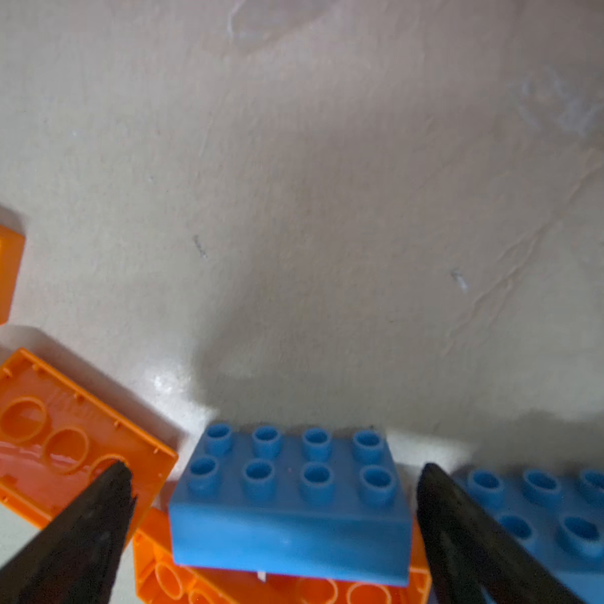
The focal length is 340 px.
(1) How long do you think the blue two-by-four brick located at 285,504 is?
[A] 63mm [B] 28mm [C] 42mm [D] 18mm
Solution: [A]
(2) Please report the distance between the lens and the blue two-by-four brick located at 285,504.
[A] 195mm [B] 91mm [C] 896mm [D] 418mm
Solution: [B]
